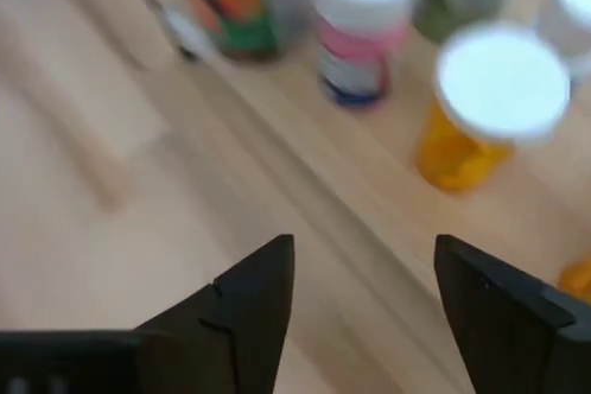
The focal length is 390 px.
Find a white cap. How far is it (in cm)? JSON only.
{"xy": [503, 81], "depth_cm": 13.3}
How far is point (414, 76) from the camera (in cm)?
21.2
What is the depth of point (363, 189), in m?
0.189
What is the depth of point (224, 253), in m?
0.224
